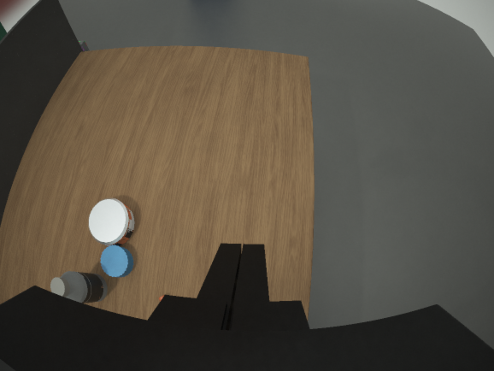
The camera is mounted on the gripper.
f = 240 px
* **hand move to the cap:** 22.4 cm to the left / 10.4 cm down / 18.8 cm forward.
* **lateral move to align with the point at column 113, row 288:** 24.1 cm to the left.
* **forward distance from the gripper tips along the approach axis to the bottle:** 11.3 cm.
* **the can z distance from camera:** 36.4 cm.
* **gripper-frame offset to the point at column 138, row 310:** 18.8 cm to the left / 19.0 cm down / 17.6 cm forward.
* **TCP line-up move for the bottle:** 25.1 cm to the left / 12.4 cm down.
